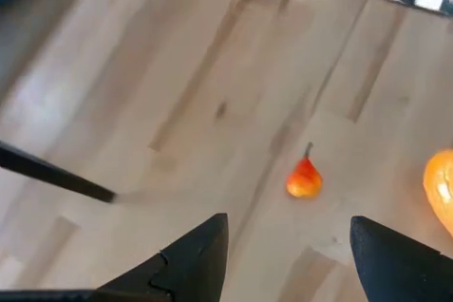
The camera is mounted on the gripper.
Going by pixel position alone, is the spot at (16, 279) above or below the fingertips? Below
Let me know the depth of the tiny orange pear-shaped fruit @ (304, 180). Around 26.2 cm
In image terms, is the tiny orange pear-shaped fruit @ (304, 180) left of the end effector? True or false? False
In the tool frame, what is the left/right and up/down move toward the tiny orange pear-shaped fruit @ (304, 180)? Right by 2.5 cm and down by 4.0 cm
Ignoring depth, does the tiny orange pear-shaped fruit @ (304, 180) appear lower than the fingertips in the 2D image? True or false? False
